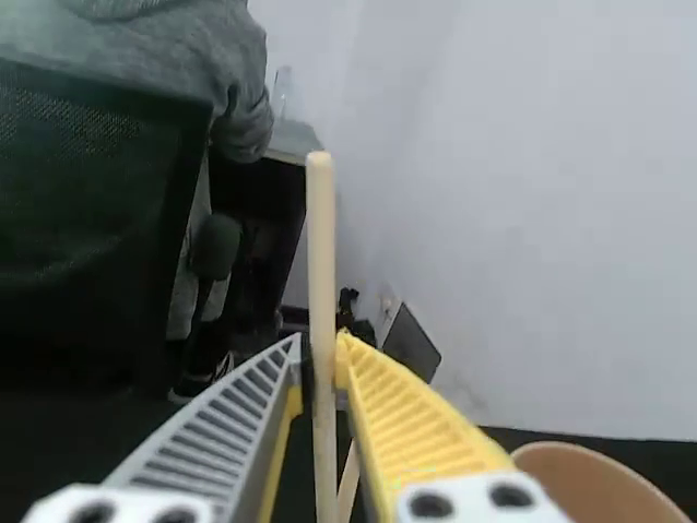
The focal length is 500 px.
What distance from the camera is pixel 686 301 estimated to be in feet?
2.086

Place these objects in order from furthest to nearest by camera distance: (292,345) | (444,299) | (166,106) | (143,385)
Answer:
(444,299)
(143,385)
(166,106)
(292,345)

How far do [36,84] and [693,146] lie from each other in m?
0.765

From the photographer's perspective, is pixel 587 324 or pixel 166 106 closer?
pixel 166 106

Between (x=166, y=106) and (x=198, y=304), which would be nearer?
(x=166, y=106)

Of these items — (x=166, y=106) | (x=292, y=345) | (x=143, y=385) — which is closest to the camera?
(x=292, y=345)

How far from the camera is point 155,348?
2.261 ft

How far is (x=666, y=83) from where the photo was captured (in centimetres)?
67.7

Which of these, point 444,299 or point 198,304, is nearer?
point 198,304

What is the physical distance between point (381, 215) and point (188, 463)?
1320 mm

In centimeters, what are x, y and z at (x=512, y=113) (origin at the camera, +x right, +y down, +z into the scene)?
(31.2, -28.2, 95.1)

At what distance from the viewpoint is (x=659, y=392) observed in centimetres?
66.6

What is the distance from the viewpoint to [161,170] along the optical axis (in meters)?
0.562

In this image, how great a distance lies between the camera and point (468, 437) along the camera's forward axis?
9.0cm

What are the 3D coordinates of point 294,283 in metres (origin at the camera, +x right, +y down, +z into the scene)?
(-0.163, 0.066, 1.490)

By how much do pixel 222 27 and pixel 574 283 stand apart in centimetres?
64.3

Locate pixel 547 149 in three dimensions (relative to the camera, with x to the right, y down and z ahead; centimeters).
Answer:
(34.2, -19.3, 86.2)

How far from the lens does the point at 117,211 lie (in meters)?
0.580

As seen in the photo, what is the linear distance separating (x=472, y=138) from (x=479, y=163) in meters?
0.064

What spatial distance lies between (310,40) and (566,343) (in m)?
1.082

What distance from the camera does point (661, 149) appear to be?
2.222 ft

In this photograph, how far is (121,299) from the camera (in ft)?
2.104

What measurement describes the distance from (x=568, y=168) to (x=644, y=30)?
8.55 inches
